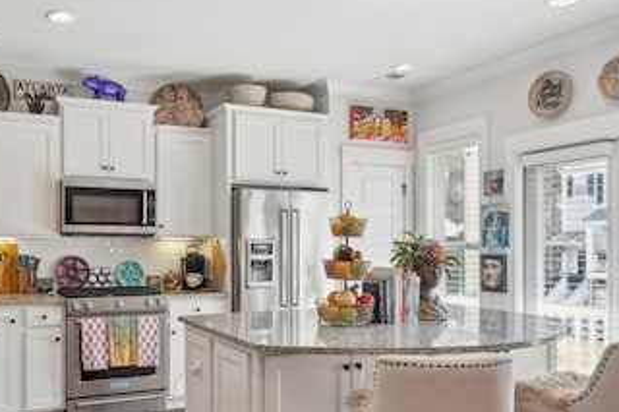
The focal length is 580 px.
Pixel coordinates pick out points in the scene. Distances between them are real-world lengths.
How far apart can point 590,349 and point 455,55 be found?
2316mm

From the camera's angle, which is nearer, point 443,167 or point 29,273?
point 29,273

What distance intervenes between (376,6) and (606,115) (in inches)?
67.1

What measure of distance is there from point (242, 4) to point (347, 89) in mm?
2044

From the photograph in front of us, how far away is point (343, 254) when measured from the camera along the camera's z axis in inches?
119

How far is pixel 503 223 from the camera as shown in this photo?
4827 mm

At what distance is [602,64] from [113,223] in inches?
143

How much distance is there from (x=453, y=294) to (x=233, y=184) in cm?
218

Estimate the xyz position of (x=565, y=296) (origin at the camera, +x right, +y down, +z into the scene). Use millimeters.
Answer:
(1760, 657, 4407)

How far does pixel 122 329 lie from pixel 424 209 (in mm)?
2998

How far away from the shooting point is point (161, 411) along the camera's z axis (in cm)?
434

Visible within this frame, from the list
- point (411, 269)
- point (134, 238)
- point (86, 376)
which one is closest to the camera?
point (411, 269)

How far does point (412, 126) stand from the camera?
230 inches

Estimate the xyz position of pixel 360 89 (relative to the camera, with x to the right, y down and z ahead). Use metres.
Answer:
(0.42, -1.04, 5.52)

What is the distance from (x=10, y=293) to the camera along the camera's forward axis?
4310 millimetres

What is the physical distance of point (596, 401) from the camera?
90.0 inches

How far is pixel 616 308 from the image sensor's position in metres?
4.04

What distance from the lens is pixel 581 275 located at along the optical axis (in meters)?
4.31

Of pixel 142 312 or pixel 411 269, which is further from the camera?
pixel 142 312

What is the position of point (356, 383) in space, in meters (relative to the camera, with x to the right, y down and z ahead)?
(0.19, 0.77, 2.53)

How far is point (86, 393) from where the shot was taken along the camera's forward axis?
4028mm

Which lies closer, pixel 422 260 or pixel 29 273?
pixel 422 260

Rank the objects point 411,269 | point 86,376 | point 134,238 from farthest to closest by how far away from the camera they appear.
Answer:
point 134,238 > point 86,376 > point 411,269
